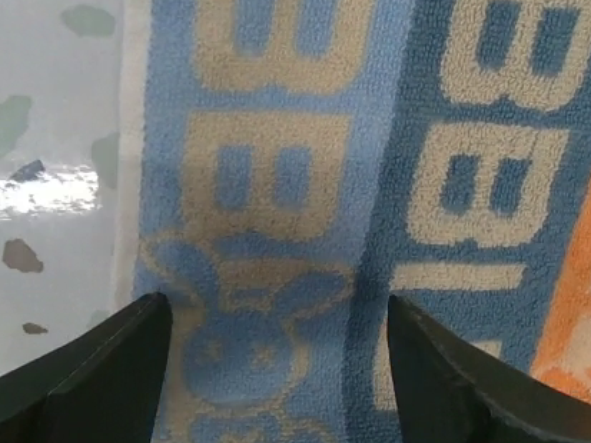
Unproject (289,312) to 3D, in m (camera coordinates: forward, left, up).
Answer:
(0.161, 0.002, -0.026)

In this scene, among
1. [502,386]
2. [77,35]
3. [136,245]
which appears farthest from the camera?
[136,245]

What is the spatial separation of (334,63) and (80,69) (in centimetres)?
6.0

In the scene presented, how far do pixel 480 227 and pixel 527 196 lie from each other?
0.052ft

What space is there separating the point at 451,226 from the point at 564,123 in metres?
0.041

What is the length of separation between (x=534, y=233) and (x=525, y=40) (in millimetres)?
55

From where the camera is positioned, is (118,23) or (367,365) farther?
(367,365)

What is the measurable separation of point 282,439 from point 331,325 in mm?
41

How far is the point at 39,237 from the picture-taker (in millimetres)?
145

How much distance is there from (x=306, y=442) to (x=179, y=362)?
48 mm

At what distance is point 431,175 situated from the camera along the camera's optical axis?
15.1cm

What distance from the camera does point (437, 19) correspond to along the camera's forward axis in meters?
0.136

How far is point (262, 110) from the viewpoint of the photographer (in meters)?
0.140

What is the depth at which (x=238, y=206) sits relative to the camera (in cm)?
14.8

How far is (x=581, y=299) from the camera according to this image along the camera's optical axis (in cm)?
16.5

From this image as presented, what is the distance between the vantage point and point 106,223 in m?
0.146

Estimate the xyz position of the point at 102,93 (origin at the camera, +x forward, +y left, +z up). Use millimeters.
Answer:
(134, 46, 31)

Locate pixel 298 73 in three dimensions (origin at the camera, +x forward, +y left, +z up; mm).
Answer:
(137, -1, 37)

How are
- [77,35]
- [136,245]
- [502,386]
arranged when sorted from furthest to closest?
[136,245]
[77,35]
[502,386]

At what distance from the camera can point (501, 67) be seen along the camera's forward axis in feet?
0.467

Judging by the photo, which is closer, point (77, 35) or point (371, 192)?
point (77, 35)

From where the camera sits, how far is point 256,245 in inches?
6.00

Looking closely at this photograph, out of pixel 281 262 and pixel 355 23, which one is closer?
pixel 355 23
